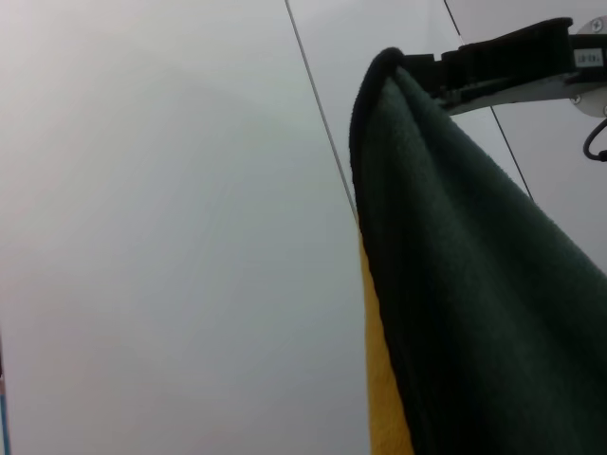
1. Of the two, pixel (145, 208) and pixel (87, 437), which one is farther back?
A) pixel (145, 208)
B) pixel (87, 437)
A
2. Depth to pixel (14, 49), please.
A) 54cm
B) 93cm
A
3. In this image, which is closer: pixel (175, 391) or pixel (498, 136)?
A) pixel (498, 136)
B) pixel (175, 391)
B
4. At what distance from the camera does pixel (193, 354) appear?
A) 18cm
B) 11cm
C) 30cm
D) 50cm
D
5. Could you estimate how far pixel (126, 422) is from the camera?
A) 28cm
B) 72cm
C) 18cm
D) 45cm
D
